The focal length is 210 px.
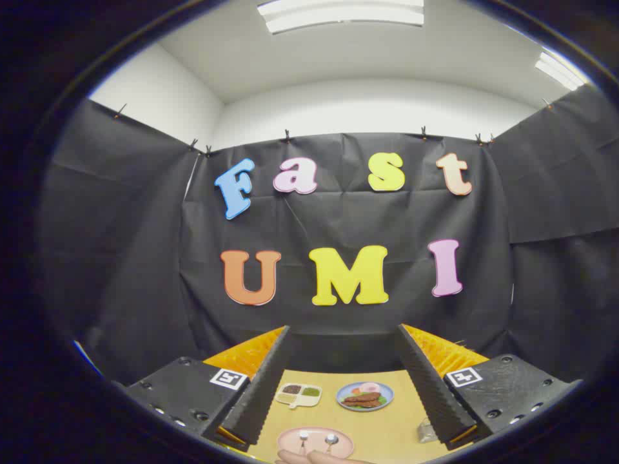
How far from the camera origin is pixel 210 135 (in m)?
1.804

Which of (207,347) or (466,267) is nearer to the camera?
(466,267)

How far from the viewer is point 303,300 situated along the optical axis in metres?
0.893

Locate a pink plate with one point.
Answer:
(314, 443)

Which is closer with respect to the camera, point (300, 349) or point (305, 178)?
point (300, 349)

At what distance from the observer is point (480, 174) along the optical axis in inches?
33.78

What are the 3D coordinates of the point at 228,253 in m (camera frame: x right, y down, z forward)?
(-0.417, 0.121, 0.998)

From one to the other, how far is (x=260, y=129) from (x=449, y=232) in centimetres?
170.2

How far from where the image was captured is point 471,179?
2.921 feet

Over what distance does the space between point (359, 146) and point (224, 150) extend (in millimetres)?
878

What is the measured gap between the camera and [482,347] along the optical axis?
62.9 centimetres

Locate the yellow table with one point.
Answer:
[391, 426]

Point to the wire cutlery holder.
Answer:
(425, 430)

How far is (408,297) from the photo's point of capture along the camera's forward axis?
2.702ft

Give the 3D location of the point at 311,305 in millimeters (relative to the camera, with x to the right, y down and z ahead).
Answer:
(-3, 378, 882)

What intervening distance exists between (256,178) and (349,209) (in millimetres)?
555

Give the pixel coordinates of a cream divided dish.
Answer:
(298, 395)

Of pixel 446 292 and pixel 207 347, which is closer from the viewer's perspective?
pixel 446 292

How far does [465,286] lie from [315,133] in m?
1.407

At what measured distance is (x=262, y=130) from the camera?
5.161ft

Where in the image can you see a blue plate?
(363, 395)

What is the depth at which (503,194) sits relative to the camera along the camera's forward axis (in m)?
0.776
